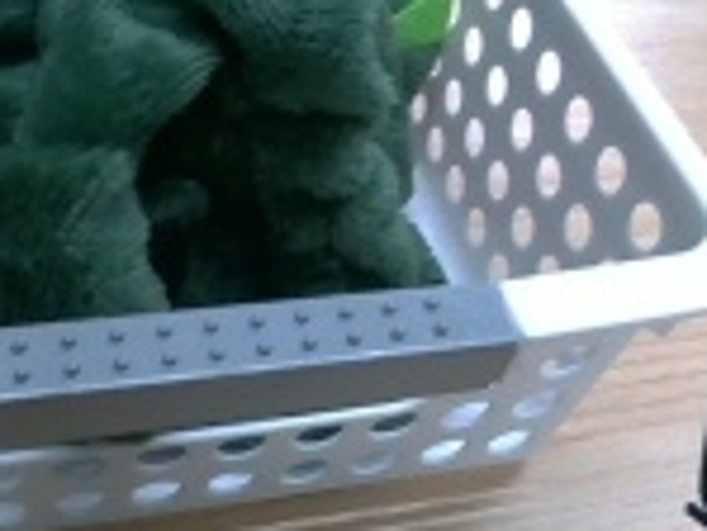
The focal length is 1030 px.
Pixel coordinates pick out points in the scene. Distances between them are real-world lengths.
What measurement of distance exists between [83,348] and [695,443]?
154 mm

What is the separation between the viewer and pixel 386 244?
0.197 m

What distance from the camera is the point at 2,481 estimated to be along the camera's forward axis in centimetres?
16.7

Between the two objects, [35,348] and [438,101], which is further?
[438,101]

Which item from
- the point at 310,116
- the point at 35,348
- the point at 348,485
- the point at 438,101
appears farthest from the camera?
the point at 438,101

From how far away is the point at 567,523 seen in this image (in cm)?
21.7

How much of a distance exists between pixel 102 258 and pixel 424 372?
0.049 m

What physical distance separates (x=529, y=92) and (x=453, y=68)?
3.4 cm

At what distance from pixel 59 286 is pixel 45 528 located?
65mm

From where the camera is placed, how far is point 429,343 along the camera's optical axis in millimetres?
145

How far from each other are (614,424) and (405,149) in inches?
3.09

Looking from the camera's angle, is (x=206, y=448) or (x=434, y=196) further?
(x=434, y=196)

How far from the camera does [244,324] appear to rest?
0.140m

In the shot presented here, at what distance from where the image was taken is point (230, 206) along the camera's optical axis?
0.652ft

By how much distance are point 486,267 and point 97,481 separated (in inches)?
4.19

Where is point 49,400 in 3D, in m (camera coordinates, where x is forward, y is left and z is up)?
(0.130, 0.040, -0.018)

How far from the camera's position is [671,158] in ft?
0.594

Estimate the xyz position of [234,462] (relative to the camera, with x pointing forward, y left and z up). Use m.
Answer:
(0.183, 0.022, -0.035)

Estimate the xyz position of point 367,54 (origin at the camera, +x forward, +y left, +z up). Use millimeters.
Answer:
(164, -2, 33)

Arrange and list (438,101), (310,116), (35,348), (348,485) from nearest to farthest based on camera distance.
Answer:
(35,348) → (310,116) → (348,485) → (438,101)

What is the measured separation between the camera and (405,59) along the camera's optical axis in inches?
9.81

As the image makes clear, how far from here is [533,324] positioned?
151 millimetres
